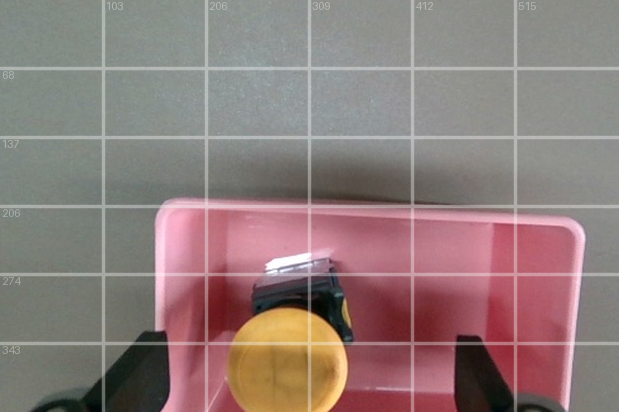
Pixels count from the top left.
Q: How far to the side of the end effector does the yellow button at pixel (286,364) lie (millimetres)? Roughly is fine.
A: Left by 9 mm.
